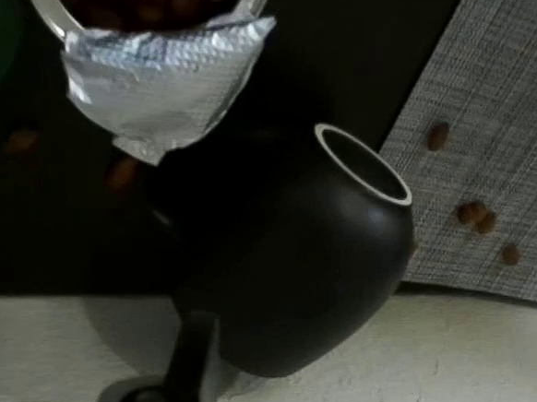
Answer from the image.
[INFO] the peeled foil lid max extent (centimetres): 6
[INFO] the peeled foil lid distance to camera (centimetres): 23
